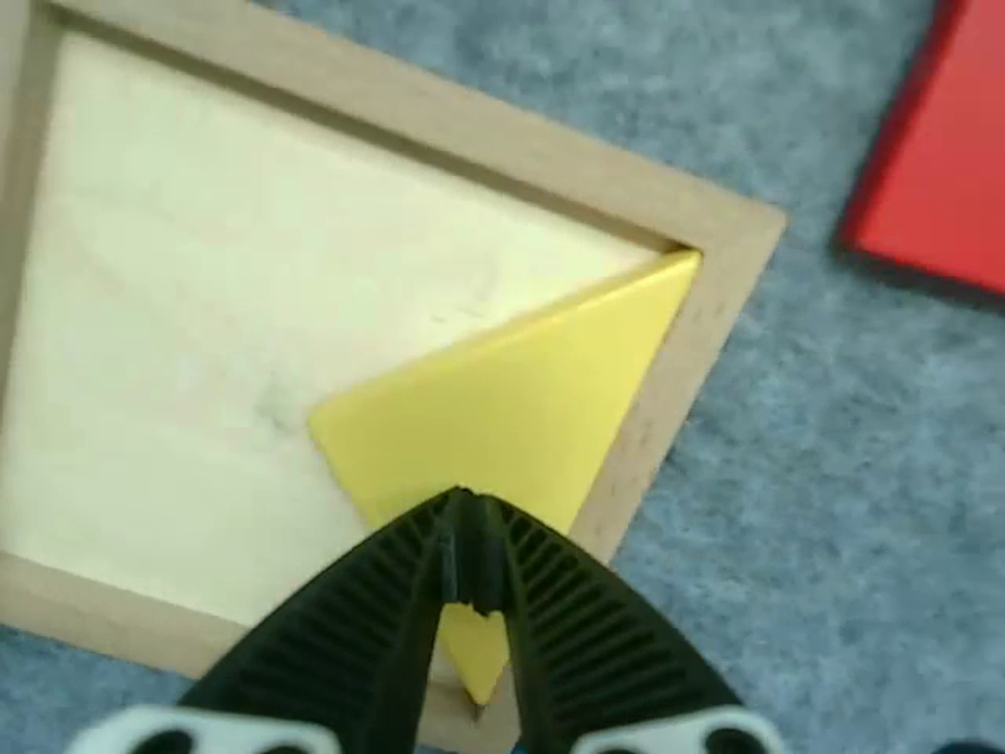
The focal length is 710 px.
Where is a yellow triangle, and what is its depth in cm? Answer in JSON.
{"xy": [504, 395], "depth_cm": 11.4}
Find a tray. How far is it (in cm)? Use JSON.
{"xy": [471, 134], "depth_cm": 10.2}
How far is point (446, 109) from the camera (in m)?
0.101
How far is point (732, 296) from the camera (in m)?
0.108
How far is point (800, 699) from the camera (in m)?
0.144
